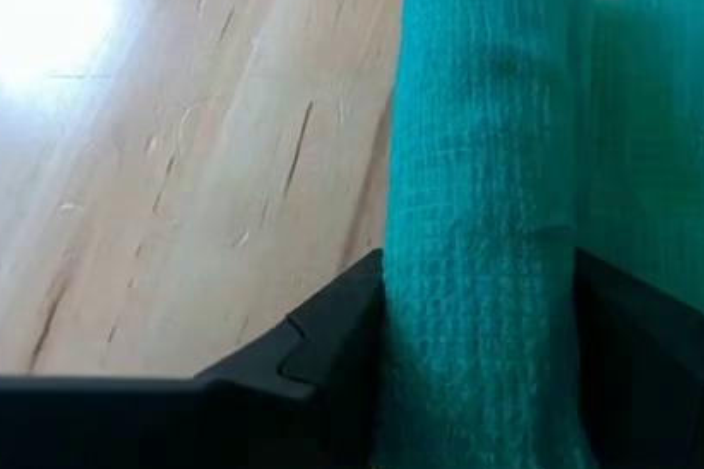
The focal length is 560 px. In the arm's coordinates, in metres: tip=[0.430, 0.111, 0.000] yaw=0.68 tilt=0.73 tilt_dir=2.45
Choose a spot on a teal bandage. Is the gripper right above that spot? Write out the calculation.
Teal bandage: pixel (490, 172)
Spot straight below the gripper: (467, 272)
Error right in the picture ≈ 0.006 m
Error up in the picture ≈ 0.009 m
Picture right, in the arm's axes = (cos(yaw), sin(yaw)) = (cos(0.68), sin(0.68)) = (0.778, 0.629)
Picture up, in the arm's axes = (-sin(yaw), cos(yaw)) = (-0.629, 0.778)
Move = error right · picture right + error up · picture up = 0.006 · (0.778, 0.629) + 0.009 · (-0.629, 0.778) = (-0.001, 0.011) m
New position = tip + move = (0.430, 0.111) + (-0.001, 0.011) = (0.429, 0.122) m
Distance to move = √((-0.001)² + 0.011²) = 0.011 m
Lined up (within 0.02 m)? 0.011 < 0.02, so yes
